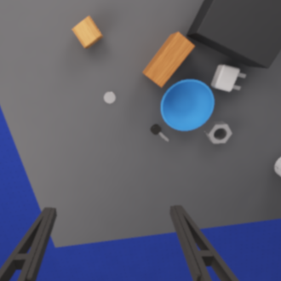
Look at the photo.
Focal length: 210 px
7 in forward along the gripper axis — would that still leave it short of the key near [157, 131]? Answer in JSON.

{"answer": true}

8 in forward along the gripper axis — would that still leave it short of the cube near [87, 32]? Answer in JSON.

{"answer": true}

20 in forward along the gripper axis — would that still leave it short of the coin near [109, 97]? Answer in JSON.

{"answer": false}

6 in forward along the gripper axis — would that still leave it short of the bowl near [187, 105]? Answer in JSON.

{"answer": true}

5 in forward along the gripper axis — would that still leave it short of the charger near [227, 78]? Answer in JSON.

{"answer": true}

